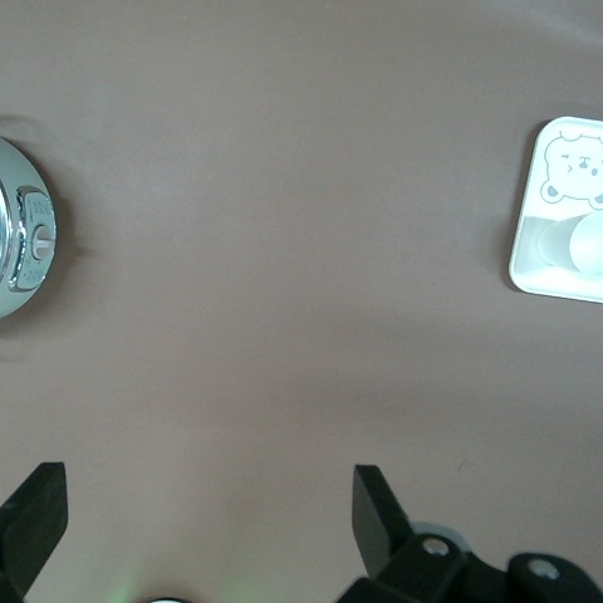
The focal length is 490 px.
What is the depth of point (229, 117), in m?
0.62
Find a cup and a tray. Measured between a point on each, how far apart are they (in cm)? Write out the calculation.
Cup: at (599, 243), depth ≈ 57.3 cm
Tray: at (575, 151), depth ≈ 60.8 cm
Gap in the image plane ≈ 12.0 cm
Depth gap = 60.8 − 57.3 = 3.5 cm
Total distance = √(gap in the image plane² + depth gap²) = √(12.0² + 3.5²) = 12.5 cm
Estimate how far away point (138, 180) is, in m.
0.63
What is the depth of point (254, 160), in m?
0.62
